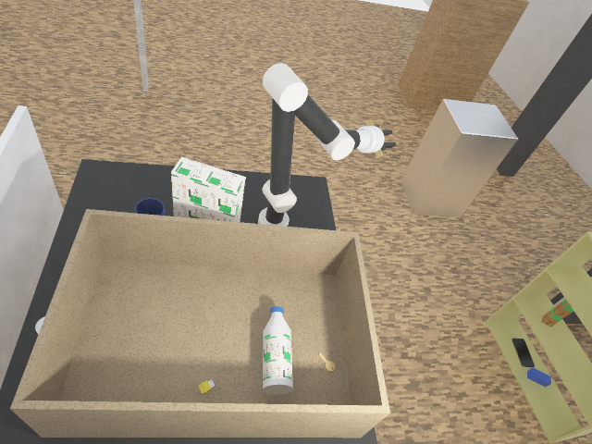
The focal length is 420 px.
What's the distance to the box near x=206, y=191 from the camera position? about 927 mm
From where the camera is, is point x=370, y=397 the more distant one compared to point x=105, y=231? no
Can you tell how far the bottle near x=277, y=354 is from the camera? about 858 mm
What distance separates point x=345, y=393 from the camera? about 895 mm
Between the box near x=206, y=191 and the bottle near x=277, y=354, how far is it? about 384 mm
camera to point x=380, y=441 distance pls about 1726 mm
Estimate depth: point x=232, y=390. about 855 mm
